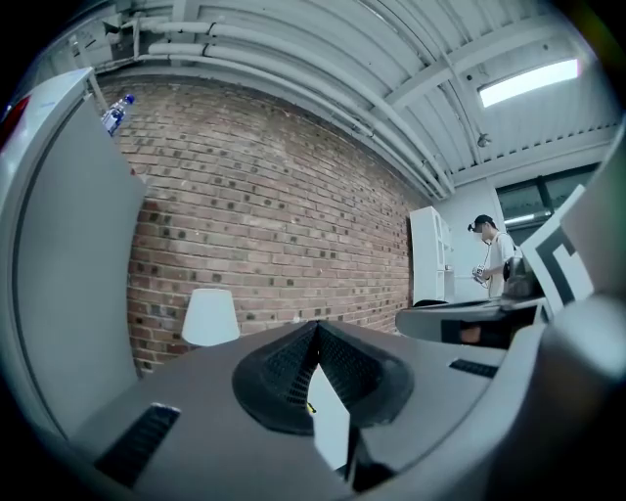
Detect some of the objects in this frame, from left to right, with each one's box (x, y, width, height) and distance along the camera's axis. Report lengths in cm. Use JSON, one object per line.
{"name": "white lamp", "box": [182, 289, 58, 57], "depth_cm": 40.3}
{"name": "white cabinet", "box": [410, 206, 44, 97], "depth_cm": 124.3}

